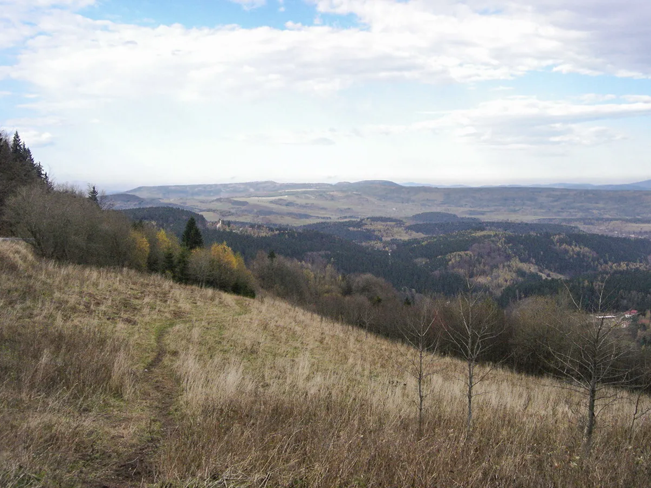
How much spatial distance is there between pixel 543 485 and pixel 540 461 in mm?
894

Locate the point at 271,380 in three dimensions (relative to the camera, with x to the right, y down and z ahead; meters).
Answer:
(-1.22, 3.08, 8.57)

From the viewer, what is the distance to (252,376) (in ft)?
28.2

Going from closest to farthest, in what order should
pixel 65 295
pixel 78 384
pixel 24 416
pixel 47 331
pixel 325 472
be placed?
1. pixel 325 472
2. pixel 24 416
3. pixel 78 384
4. pixel 47 331
5. pixel 65 295

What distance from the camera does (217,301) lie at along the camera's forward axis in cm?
1974

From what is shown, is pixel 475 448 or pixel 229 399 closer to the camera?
pixel 475 448

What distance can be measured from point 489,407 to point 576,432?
1889mm

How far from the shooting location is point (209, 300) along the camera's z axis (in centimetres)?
1957

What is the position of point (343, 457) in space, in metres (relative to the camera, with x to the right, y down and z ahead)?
(0.19, 2.19, 3.90)

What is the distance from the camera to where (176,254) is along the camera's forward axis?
42427 millimetres

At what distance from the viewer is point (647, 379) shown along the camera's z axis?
25.1 metres

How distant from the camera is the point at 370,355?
15090 millimetres

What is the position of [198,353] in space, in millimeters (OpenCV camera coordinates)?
(-3284, 2845, 9843)

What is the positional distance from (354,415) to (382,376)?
18.5ft

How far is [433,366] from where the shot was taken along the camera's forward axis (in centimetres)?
1531

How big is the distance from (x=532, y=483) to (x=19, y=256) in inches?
747

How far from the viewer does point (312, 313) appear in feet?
106

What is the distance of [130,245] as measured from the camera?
118 ft

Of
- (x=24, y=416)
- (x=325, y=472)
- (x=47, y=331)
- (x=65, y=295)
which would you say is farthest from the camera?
(x=65, y=295)

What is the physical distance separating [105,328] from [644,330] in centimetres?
8850

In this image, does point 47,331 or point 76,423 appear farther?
point 47,331

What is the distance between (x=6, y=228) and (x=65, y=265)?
954 inches

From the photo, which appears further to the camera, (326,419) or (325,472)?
(326,419)
